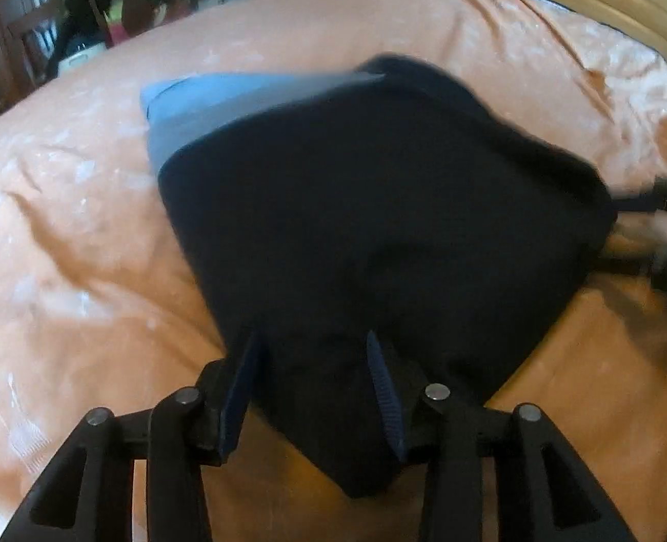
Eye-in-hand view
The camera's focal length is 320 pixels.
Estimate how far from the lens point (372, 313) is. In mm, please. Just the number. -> 121
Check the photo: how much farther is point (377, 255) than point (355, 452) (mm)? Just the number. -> 39
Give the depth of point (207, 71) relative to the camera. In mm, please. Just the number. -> 329
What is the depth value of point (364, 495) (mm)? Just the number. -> 93
